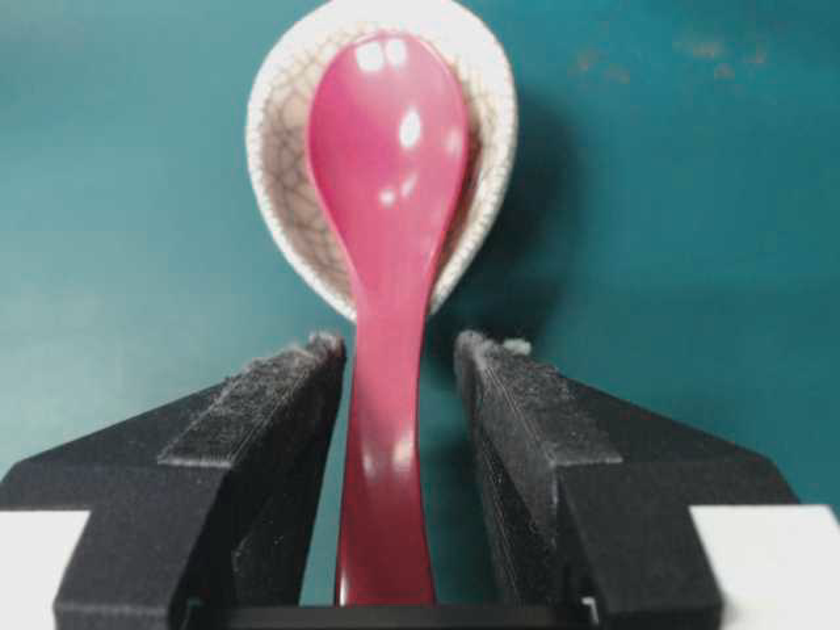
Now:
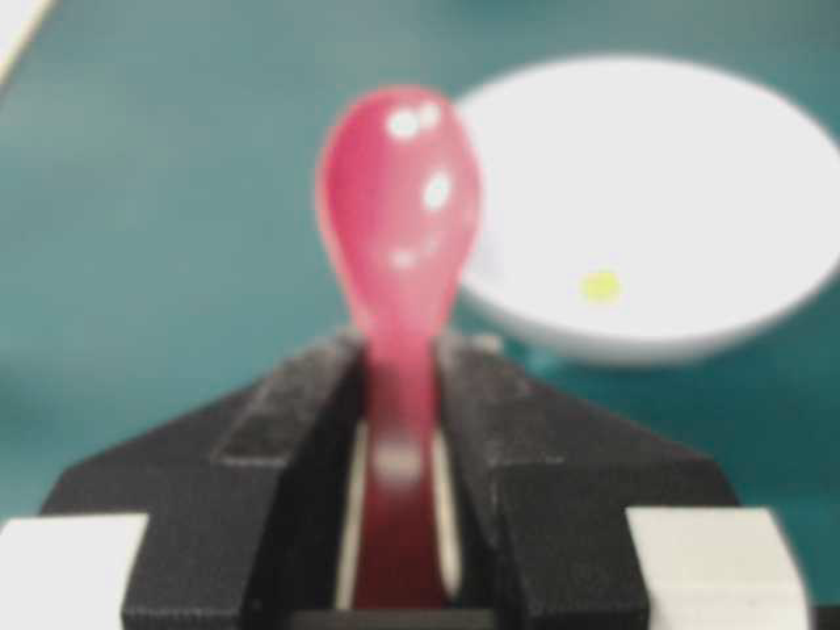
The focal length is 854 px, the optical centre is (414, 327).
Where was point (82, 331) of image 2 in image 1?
out of view
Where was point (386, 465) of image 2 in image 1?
moved
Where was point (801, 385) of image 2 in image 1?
out of view
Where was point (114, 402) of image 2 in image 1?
[34, 43]
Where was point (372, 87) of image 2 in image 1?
out of view
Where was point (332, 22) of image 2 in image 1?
out of view
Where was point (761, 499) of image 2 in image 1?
out of view
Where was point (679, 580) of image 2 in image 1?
on the gripper
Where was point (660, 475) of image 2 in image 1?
on the gripper
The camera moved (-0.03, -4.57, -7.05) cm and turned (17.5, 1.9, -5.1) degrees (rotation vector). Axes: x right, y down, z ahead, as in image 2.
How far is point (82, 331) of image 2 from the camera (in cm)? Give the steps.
In image 1: out of view, so can't triangulate
Depth ≈ 37.0 cm
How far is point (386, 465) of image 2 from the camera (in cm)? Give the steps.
In image 1: it moved, so can't triangulate
Depth ≈ 15.5 cm
